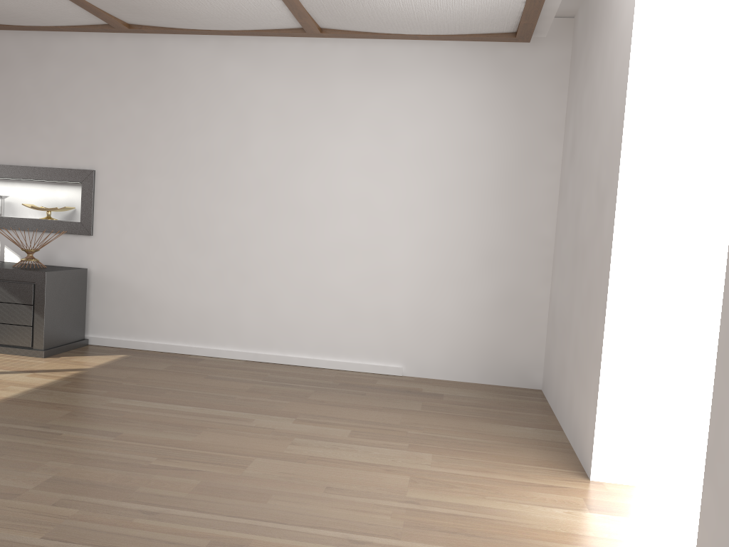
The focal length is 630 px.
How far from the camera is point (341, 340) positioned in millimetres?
4701

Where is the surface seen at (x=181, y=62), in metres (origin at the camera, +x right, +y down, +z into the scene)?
(-1.38, -1.59, 4.76)

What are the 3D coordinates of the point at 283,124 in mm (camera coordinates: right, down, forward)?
(-598, -1104, 4674)

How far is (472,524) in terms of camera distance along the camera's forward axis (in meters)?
2.31

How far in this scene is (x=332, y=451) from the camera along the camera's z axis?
9.73 ft

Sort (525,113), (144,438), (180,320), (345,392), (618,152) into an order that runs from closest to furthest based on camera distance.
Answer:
1. (618,152)
2. (144,438)
3. (345,392)
4. (525,113)
5. (180,320)

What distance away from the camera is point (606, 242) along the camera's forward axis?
288 cm

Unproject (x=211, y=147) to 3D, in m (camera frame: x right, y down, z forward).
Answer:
(-1.16, -0.95, 4.77)

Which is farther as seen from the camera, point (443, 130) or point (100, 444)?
point (443, 130)

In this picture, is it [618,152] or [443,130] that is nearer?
[618,152]

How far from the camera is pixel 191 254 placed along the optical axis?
4.84 metres

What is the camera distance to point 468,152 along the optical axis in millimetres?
4488

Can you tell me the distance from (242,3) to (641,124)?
2.39 meters

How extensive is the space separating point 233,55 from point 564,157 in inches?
99.1

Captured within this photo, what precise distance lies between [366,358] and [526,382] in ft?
3.81

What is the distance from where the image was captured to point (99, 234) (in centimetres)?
494

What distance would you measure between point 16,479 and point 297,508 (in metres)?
1.10

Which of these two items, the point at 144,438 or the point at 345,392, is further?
the point at 345,392

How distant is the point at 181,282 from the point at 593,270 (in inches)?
122

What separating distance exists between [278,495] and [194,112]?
326 cm

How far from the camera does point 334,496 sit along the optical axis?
248cm

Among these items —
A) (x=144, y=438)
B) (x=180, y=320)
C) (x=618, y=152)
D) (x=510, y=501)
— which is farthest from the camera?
(x=180, y=320)

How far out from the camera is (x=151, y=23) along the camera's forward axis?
4.39m
